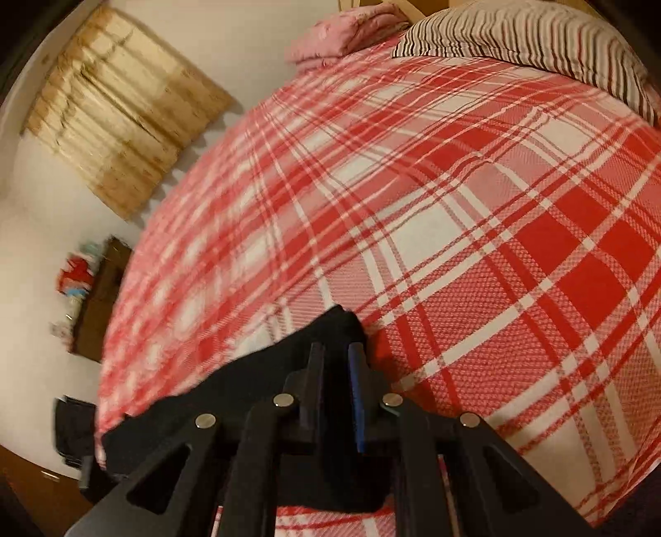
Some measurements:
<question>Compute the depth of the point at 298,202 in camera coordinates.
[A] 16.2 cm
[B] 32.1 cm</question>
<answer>[B]</answer>
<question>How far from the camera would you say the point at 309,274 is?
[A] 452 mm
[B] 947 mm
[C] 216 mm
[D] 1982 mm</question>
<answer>[C]</answer>
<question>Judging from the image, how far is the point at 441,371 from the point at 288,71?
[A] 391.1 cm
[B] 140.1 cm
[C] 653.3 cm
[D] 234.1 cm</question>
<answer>[D]</answer>
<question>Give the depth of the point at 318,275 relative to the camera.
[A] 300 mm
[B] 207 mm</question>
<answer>[B]</answer>
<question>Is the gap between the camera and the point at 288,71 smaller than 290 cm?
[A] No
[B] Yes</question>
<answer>[B]</answer>
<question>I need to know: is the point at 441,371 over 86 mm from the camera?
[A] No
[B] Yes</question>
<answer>[B]</answer>
